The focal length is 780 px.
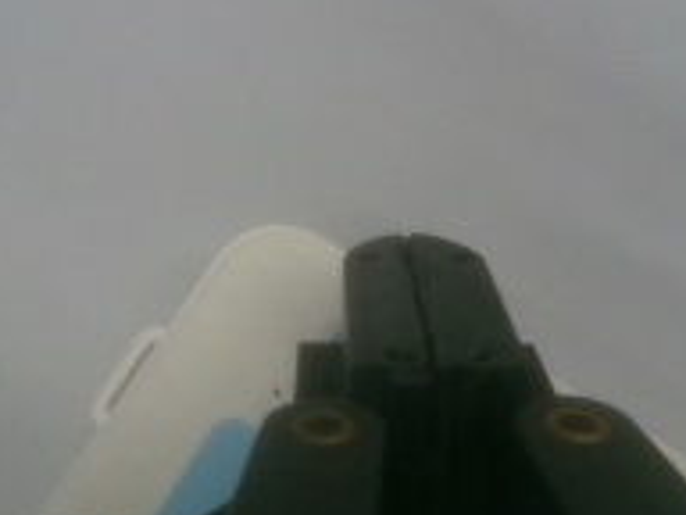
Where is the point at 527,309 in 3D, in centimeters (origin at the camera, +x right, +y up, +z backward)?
(3.7, -1.0, -15.7)

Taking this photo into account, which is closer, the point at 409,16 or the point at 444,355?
the point at 444,355

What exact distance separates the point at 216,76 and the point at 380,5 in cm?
4.0

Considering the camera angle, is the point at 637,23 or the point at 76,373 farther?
the point at 637,23

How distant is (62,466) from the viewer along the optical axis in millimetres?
144

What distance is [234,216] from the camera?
0.520 ft

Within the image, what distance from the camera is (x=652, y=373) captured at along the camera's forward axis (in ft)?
0.506

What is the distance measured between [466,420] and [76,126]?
115 millimetres

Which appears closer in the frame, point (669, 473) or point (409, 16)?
point (669, 473)

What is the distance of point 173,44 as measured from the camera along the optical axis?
168 millimetres

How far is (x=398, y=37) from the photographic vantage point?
0.561ft

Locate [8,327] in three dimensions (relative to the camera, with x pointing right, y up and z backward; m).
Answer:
(-0.065, -0.014, -0.150)

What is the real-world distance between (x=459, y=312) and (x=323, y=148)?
80 millimetres

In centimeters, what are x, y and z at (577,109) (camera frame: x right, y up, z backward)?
(5.1, 3.2, -16.9)

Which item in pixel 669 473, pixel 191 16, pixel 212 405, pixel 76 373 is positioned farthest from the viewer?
pixel 191 16

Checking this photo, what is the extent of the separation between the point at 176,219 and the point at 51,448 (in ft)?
0.163

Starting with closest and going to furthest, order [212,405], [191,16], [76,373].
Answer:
[212,405]
[76,373]
[191,16]

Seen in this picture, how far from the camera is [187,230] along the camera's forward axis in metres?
0.157

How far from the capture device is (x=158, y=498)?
0.379 ft

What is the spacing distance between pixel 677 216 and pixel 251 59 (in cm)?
9.6

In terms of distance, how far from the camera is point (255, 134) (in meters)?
0.164

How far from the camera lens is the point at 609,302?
15.8 cm

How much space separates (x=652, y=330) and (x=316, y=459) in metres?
0.109
